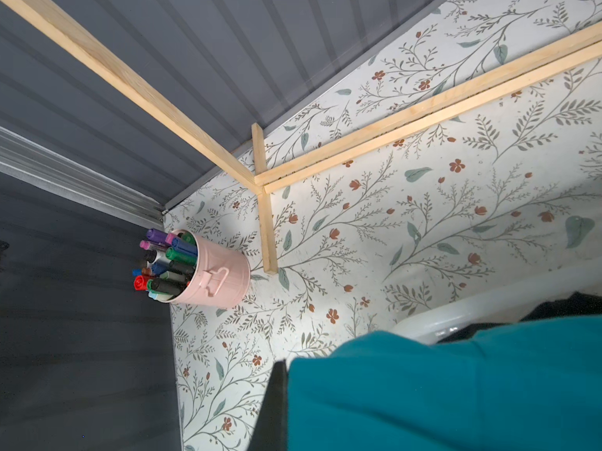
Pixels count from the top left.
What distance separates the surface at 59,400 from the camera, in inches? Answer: 12.4 inches
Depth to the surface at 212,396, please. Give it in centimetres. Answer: 38.0 centimetres
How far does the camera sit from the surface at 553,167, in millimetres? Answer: 295 millimetres
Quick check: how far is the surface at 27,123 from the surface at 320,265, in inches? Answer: 18.8 inches
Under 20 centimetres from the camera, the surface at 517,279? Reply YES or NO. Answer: NO
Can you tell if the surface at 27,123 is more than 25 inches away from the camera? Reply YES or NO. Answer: NO
